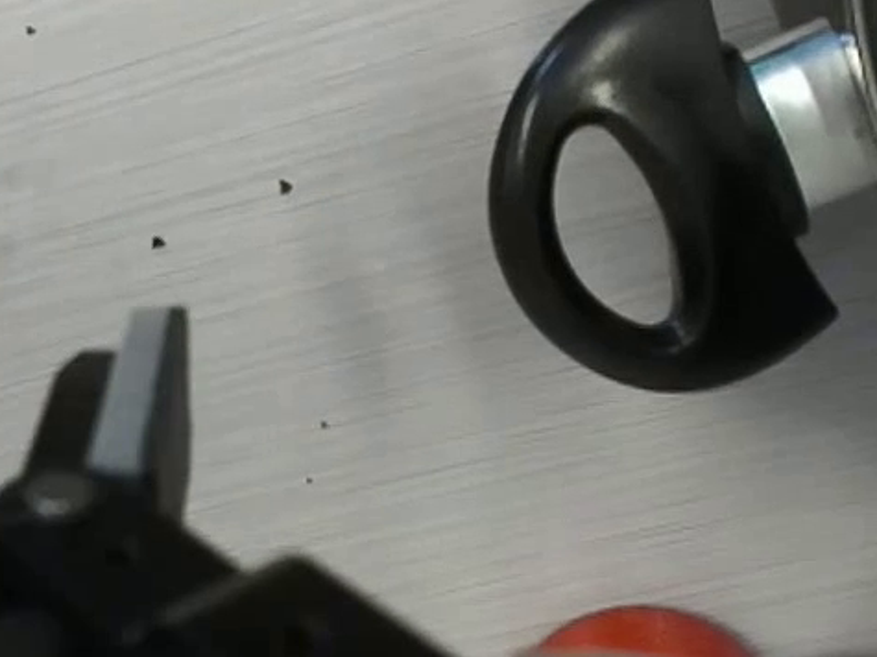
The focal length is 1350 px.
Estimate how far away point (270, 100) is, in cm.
36.9
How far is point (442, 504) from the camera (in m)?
0.407
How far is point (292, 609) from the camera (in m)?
0.094
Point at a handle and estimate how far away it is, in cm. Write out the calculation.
Pixel: (696, 122)
Opposite edges: (498, 258), (776, 138)
Size in pixels = √((776 − 498)² + (258 − 138)²) = 303 px
Real size ≈ 5.6 cm
Depth = focal length × real size / size in pixels = 1350 × 5.6 / 303 = 25.0 cm
